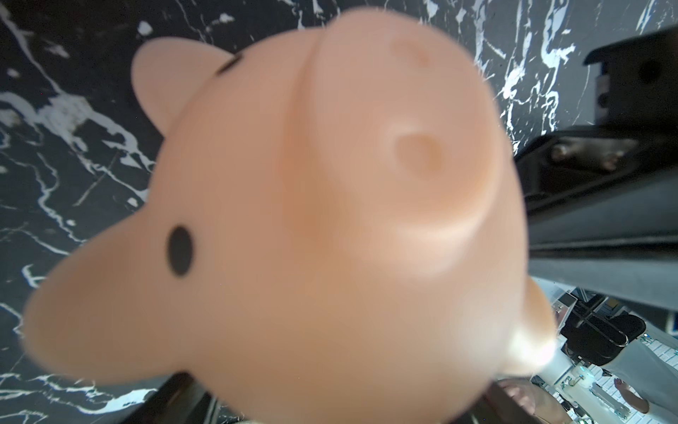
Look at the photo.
Would you say point (x=555, y=46) lies more than 300 millimeters from where the camera is?
(a) Yes (b) No
b
Please verify whether the lens is less than 50 millimeters from point (x=54, y=124).
(a) Yes (b) No
b
Range to point (x=73, y=136)?
(a) 293 millimeters (b) 88 millimeters (c) 49 millimeters (d) 161 millimeters
b
Which of the two, point (x=51, y=146) or point (x=460, y=380), is further from the camera?
(a) point (x=51, y=146) (b) point (x=460, y=380)
a
Please tell me the depth of point (x=166, y=42) as seen from the camera.
(a) 88 millimeters (b) 59 millimeters
a
Point (x=610, y=200) — depth?
(a) 35 millimeters (b) 67 millimeters
b
